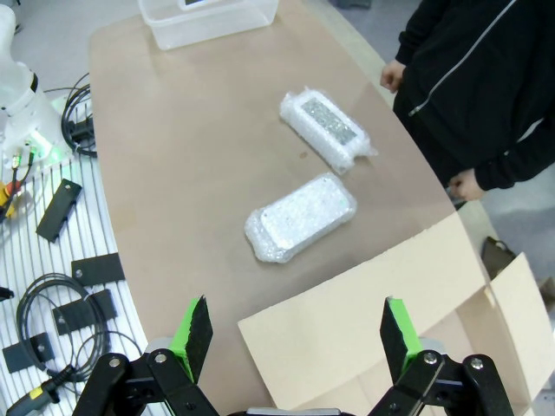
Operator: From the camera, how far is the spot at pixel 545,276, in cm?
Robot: 144.3 cm
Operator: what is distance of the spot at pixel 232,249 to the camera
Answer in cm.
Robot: 48.4 cm
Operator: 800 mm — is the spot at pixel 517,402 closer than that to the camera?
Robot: yes
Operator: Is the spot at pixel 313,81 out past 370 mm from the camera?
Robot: yes
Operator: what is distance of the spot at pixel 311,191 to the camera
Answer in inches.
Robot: 18.7 in
